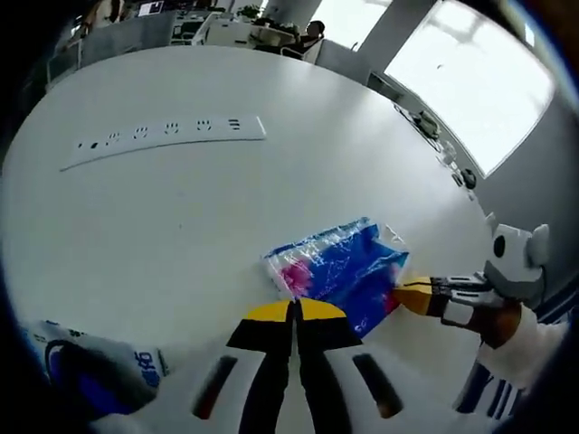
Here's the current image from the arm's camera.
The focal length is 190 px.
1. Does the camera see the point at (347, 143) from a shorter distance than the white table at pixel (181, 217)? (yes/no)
no
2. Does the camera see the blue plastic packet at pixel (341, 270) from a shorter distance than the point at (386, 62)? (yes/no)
yes
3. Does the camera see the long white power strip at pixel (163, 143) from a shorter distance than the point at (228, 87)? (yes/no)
yes
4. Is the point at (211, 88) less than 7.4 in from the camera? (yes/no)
no
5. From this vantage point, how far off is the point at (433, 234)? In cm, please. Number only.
29.9
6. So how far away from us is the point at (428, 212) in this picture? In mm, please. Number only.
335
